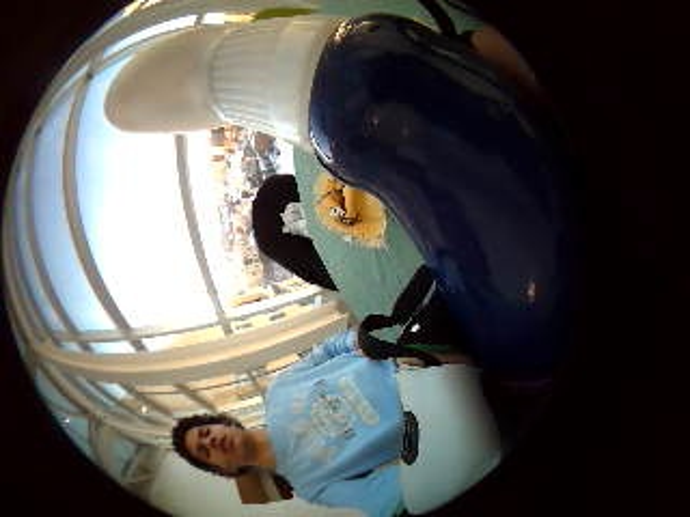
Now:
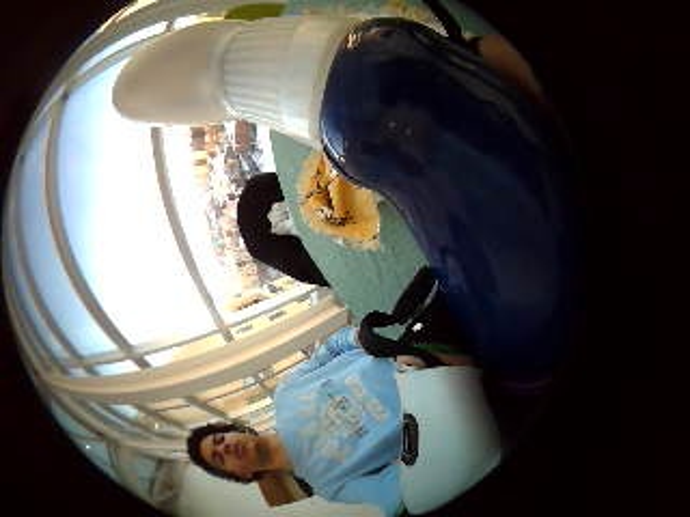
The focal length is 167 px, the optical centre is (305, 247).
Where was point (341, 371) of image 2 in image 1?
[336, 372]
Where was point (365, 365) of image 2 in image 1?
[360, 366]
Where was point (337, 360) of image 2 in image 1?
[332, 361]
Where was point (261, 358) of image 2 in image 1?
[258, 355]
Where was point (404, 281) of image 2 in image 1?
[404, 281]
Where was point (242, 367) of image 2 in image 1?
[238, 361]
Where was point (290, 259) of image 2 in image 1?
[298, 259]
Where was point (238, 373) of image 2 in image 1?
[232, 367]
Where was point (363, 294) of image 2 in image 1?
[365, 295]
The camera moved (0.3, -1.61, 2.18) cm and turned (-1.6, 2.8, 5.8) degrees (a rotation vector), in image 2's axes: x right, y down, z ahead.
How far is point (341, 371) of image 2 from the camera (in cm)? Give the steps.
Same point in image 1: (336, 372)
Lens distortion: too large to triangulate
Depth by eye ≈ 40.2 cm
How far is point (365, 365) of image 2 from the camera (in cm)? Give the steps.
Same point in image 1: (360, 366)
Lens distortion: too large to triangulate
Depth by eye ≈ 36.5 cm
